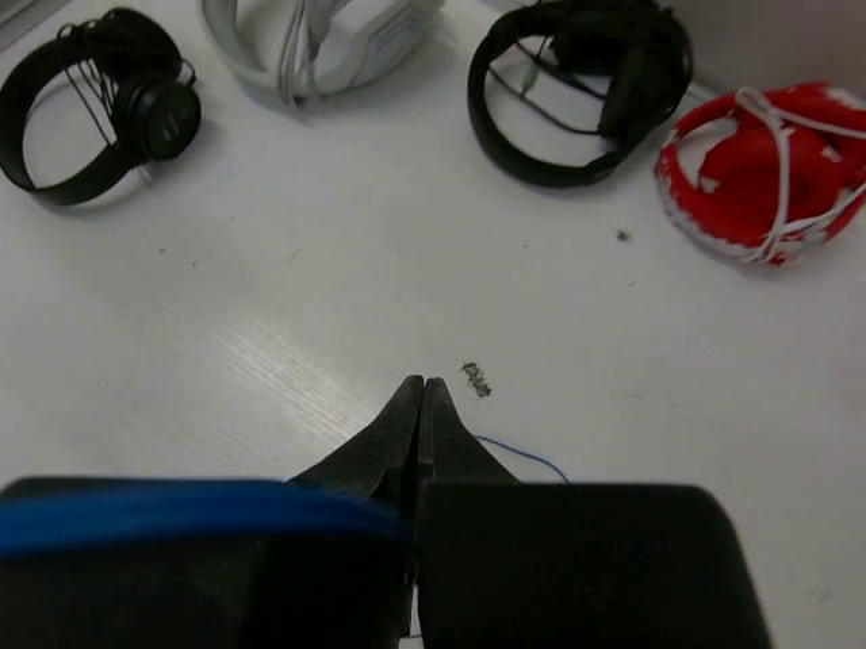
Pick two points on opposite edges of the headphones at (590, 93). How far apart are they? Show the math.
True size ≈ 16.4 cm
Edges: (467, 93), (682, 93)
Size in pixels = 682 - 467 = 215 px
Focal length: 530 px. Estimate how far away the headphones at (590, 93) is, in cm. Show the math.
Depth = focal length × true size / size in pixels = 530 × 16.4 / 215 = 40.4 cm
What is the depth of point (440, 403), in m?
0.120
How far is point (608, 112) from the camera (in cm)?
41.2
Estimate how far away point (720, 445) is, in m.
0.356
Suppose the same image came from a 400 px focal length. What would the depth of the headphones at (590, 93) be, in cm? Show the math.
Depth = focal length × true size / size in pixels = 400 × 16.4 / 215 = 30.5 cm
